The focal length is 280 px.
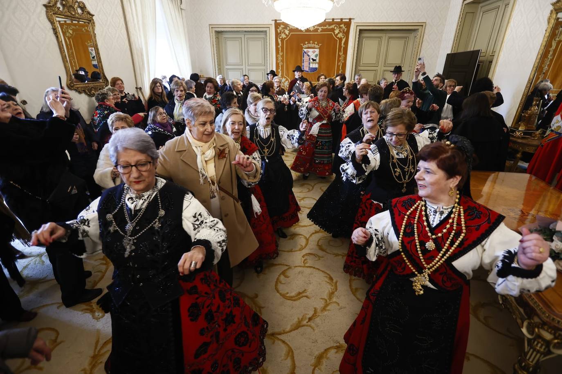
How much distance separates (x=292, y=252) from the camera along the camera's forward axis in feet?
10.1

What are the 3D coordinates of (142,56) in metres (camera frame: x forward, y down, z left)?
(6.50, -2.99, 3.16)

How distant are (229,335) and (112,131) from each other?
2113 millimetres

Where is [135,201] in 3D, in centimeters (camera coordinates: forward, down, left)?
(145, 8, 74)

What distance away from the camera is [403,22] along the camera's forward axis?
8602 millimetres

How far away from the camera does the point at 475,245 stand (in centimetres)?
131

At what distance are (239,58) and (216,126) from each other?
25.9ft

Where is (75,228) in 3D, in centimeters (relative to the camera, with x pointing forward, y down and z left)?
(145, 21, 105)

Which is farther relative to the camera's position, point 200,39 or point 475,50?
point 200,39

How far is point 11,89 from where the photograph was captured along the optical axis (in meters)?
2.75

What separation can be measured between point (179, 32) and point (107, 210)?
862 cm

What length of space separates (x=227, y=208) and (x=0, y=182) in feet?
5.28

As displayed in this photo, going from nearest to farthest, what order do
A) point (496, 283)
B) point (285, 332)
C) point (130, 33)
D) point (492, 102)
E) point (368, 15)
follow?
point (496, 283) → point (285, 332) → point (492, 102) → point (130, 33) → point (368, 15)

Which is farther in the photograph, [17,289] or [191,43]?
[191,43]

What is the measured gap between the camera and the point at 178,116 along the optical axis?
4.39 m

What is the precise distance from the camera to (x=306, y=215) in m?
3.77

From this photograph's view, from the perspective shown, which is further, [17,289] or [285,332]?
[17,289]

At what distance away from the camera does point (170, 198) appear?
4.80 ft

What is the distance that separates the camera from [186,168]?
6.33ft

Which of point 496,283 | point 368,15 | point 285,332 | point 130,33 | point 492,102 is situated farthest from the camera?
point 368,15

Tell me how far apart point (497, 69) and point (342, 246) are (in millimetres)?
5678

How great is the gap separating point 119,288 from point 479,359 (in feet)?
7.71

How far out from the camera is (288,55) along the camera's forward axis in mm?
9438
